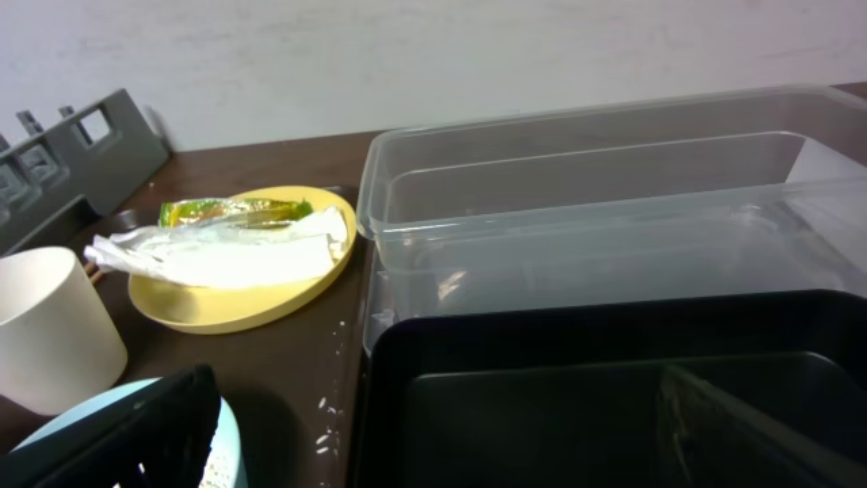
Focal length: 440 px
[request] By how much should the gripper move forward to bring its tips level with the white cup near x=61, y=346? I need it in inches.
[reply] 5 in
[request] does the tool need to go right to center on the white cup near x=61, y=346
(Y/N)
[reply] N
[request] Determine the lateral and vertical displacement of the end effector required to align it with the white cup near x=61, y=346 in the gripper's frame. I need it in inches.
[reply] 8 in left; 3 in down
